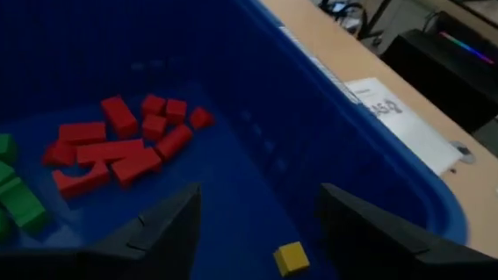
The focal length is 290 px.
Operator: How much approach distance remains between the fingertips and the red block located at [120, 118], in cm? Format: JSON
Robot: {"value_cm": 31.3}
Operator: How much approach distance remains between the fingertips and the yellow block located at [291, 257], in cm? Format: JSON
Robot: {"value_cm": 18.5}
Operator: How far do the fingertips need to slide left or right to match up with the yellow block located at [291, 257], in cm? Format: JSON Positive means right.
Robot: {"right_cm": 6.9}
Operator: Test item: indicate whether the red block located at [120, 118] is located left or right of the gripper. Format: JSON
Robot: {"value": "left"}
